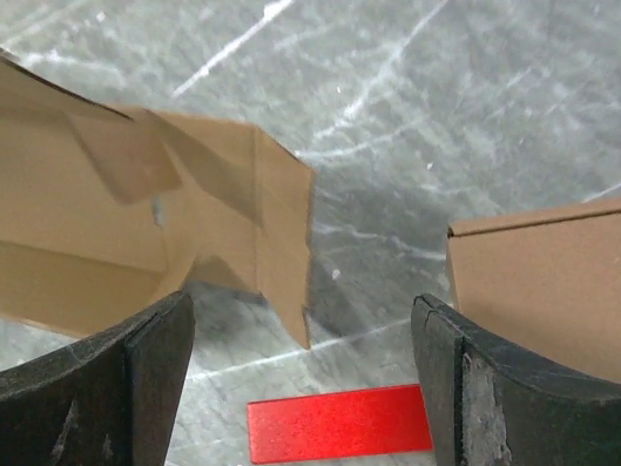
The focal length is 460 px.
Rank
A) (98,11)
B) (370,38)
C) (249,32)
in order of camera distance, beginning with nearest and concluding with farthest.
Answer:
1. (370,38)
2. (249,32)
3. (98,11)

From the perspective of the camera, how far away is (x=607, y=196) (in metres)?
0.217

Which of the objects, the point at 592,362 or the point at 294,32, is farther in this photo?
the point at 294,32

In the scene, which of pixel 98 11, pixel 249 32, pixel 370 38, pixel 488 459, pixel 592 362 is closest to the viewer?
pixel 488 459

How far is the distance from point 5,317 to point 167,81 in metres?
0.173

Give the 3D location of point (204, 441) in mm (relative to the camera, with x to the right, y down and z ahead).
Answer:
(-54, 108, 235)

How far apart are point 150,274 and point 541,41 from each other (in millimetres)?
243

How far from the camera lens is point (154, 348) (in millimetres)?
114

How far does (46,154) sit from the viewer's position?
0.746 ft

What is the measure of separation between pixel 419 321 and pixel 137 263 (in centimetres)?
16.6

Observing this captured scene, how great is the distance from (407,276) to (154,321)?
145 millimetres

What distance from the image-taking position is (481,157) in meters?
0.238

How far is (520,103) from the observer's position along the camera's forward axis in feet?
0.789

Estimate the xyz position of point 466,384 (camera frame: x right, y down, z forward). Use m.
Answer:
(0.032, 0.031, 0.093)

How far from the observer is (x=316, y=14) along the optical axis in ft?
0.954

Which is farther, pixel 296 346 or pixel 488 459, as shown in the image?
pixel 296 346

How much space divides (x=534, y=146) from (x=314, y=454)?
0.608 ft

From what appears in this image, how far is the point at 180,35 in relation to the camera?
316 millimetres

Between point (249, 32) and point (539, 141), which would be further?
point (249, 32)

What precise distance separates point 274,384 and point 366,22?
215mm

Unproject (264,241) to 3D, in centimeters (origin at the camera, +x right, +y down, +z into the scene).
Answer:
(-2.1, 0.4, 21.1)

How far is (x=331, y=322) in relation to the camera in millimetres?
235

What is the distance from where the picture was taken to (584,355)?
14.9 cm
